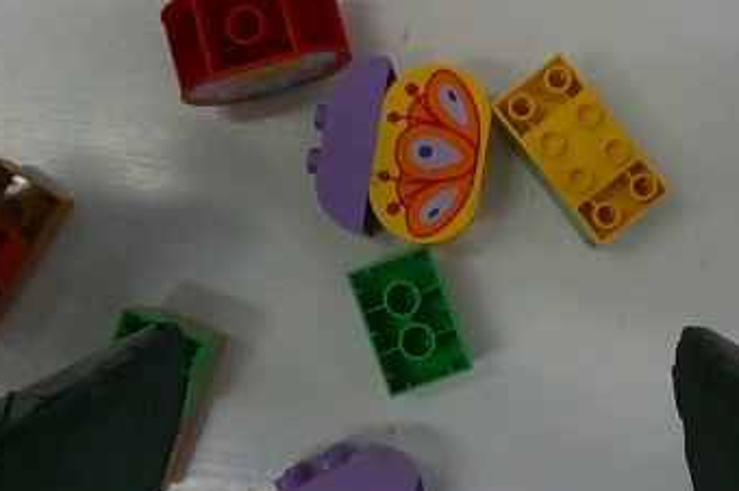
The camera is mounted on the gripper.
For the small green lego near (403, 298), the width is 3.1 cm.
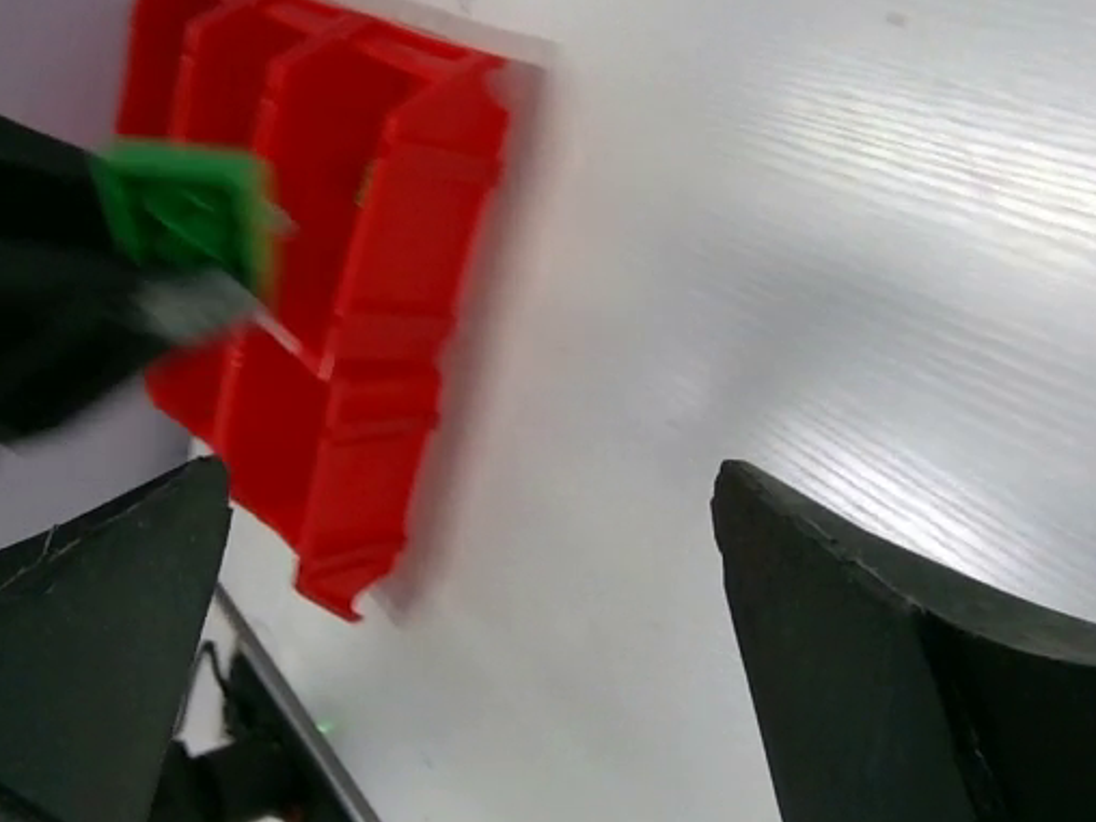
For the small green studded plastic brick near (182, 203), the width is 4.2 cm.
